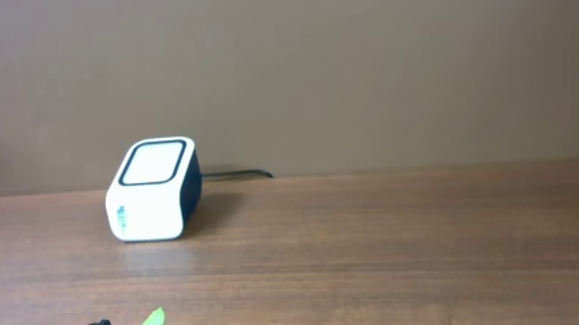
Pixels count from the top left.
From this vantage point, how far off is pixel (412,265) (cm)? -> 40.9 centimetres
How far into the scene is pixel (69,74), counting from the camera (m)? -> 0.628 metres
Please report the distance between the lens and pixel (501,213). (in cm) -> 47.1 centimetres
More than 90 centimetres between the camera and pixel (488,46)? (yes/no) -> no
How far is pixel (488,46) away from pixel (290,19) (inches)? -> 9.8 inches
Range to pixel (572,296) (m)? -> 0.340 metres
